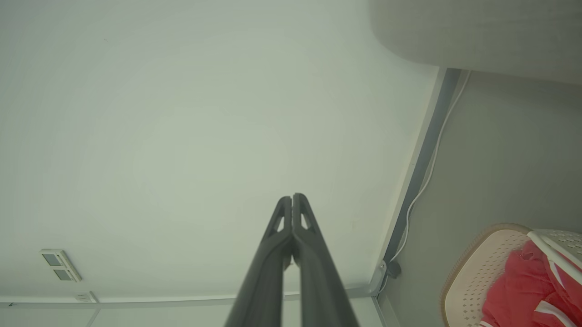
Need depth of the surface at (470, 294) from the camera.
It's about 18.0 in away.
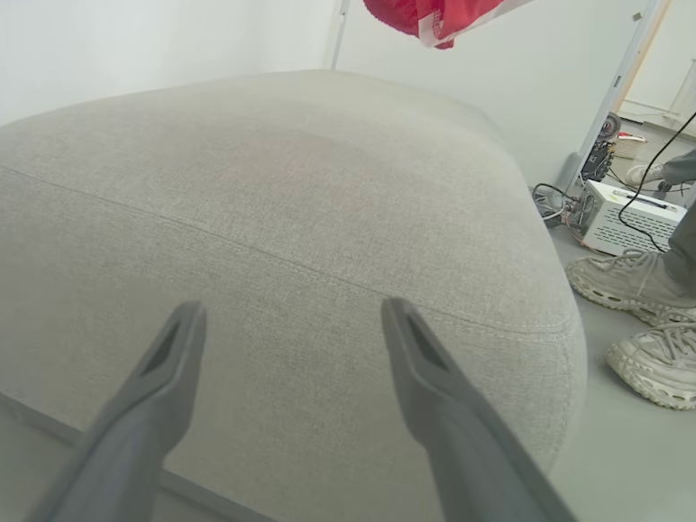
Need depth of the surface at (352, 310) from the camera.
It's about 11.0 in away.
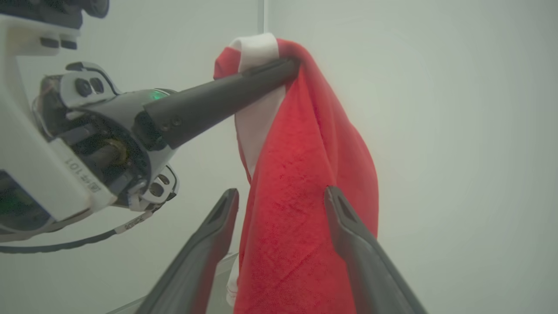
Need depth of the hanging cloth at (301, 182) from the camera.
It's about 4.6 in away.
